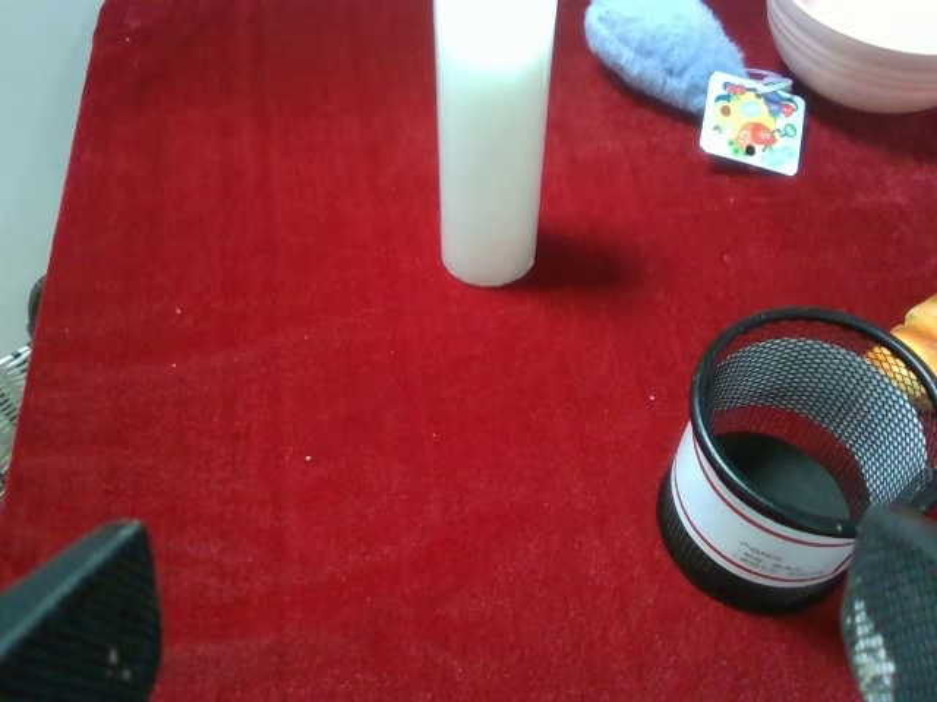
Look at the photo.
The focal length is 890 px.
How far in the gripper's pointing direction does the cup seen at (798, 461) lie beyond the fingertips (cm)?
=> About 24 cm.
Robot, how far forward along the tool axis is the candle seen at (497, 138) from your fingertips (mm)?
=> About 276 mm.
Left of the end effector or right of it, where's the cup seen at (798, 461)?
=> Right.
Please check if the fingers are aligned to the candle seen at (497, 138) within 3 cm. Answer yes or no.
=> Yes.
